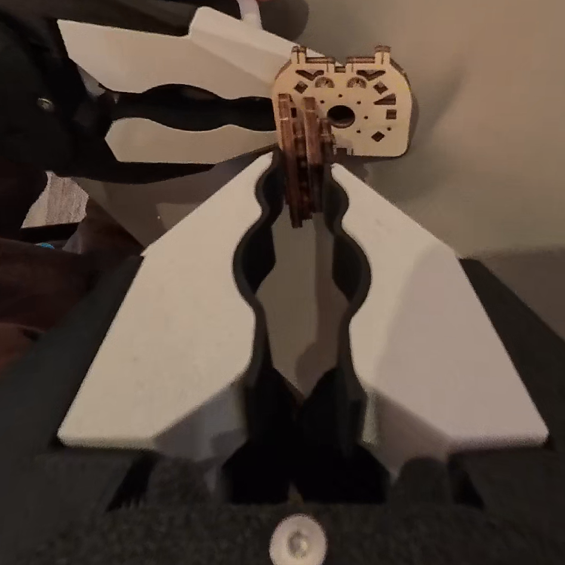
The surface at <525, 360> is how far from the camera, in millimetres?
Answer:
75 millimetres
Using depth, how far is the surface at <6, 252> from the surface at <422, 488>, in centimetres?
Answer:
34.6 centimetres
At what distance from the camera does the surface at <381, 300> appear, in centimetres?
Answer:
8.5 centimetres
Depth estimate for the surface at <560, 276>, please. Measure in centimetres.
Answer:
13.8 centimetres
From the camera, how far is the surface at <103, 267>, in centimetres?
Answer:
35.9 centimetres
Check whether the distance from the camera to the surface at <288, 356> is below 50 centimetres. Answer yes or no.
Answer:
yes
